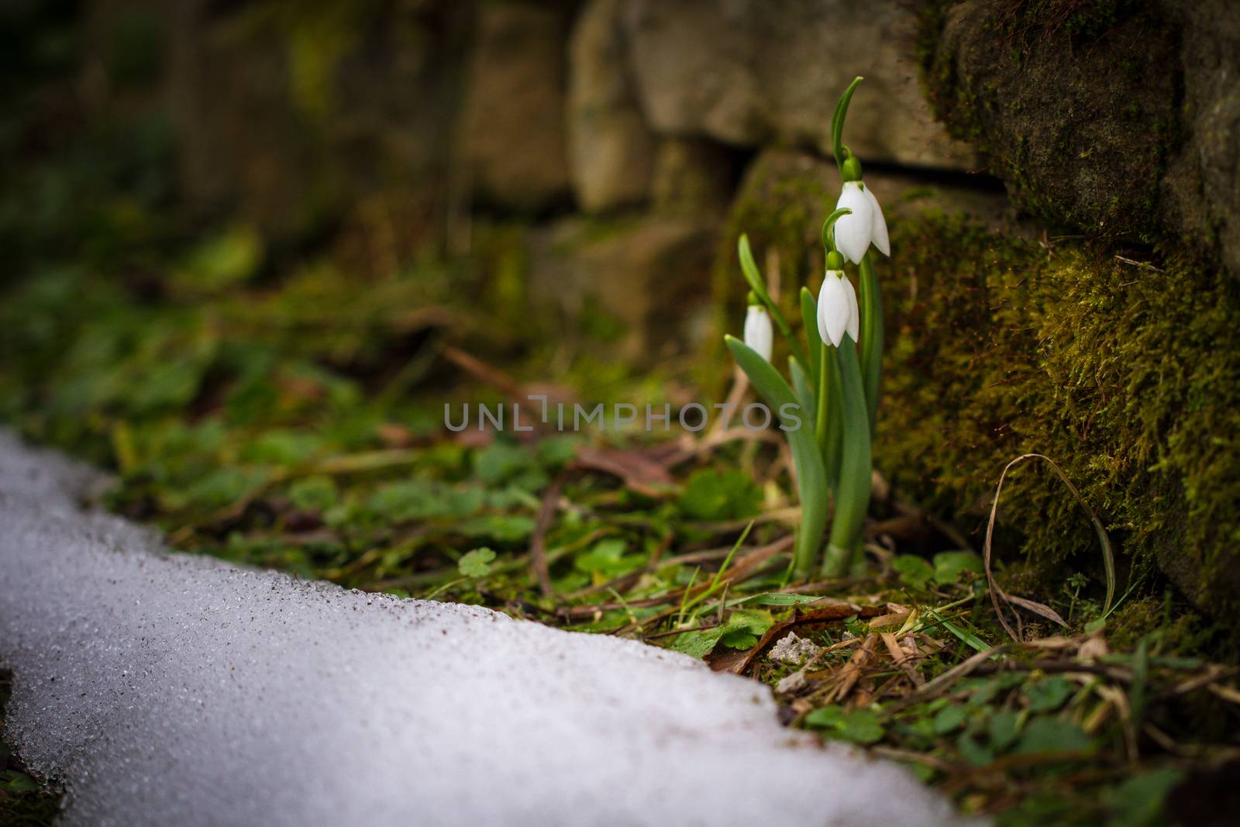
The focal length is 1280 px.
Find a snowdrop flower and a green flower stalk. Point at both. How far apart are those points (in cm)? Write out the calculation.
Snowdrop flower: pixel (859, 216), depth ≈ 30.7 cm
Green flower stalk: pixel (826, 368), depth ≈ 33.2 cm
Offset across the image ≈ 3.6 cm
Depth offset = 33.2 - 30.7 = 2.5 cm
Distance = sqrt(offset across the image^2 + depth offset^2) = sqrt(3.6^2 + 2.5^2) = 4.4 cm
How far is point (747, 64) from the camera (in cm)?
45.2
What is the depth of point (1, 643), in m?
0.34
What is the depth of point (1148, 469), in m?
0.29
